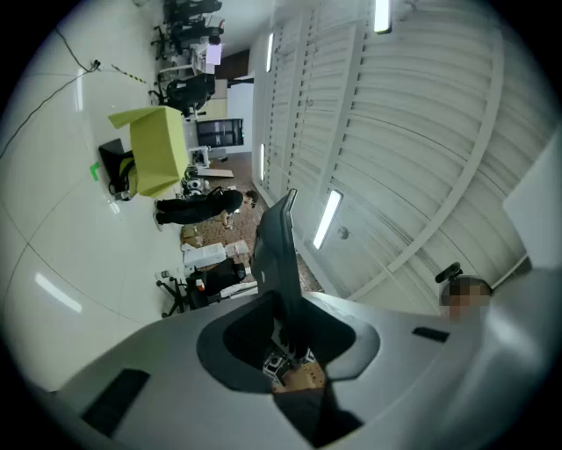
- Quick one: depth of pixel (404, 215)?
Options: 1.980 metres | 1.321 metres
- 1.321 metres
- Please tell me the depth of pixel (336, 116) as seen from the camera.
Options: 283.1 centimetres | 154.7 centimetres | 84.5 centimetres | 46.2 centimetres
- 154.7 centimetres
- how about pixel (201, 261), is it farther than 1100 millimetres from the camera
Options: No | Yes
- Yes
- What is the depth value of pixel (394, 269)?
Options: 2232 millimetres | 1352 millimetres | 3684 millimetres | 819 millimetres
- 1352 millimetres
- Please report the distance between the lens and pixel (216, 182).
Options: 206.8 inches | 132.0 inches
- 206.8 inches
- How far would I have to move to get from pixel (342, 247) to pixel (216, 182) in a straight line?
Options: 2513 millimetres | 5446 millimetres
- 5446 millimetres
